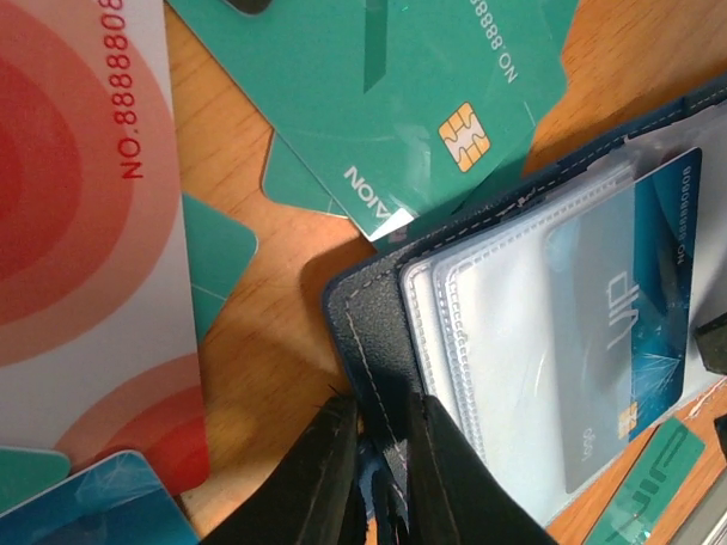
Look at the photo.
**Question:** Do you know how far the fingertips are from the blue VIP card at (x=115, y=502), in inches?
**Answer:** 1.9

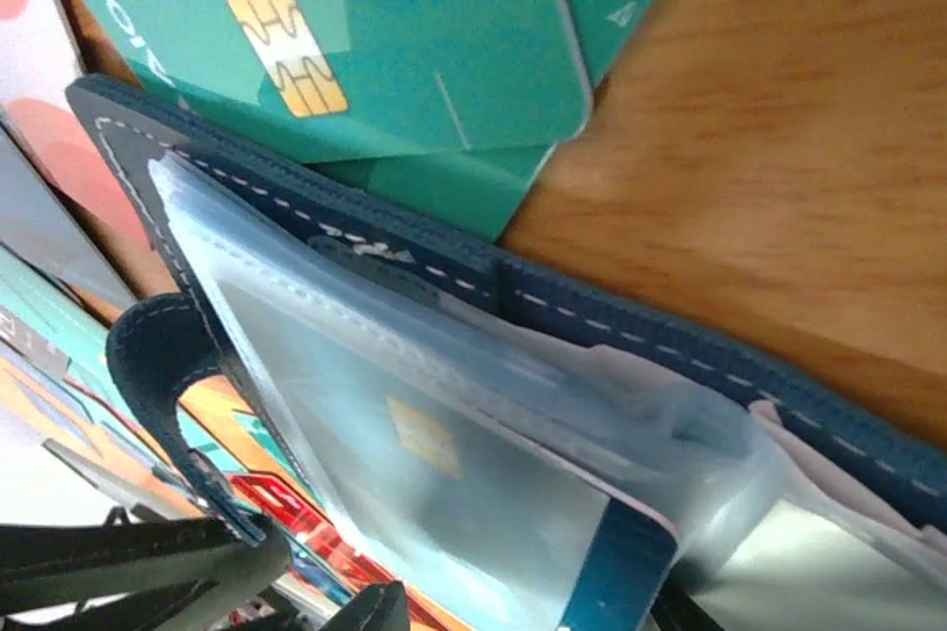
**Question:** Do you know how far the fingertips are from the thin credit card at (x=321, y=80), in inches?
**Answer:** 2.9

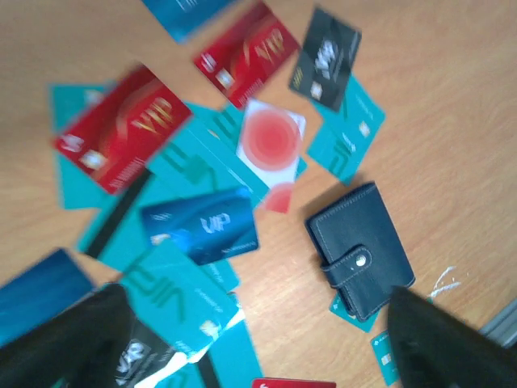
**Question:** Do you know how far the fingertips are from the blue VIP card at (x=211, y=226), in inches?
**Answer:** 6.0

